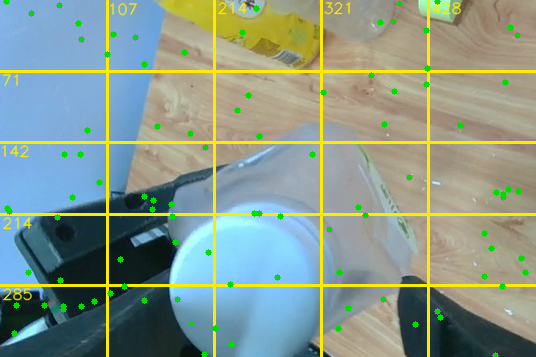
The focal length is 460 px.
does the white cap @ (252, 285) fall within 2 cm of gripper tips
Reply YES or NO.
NO.
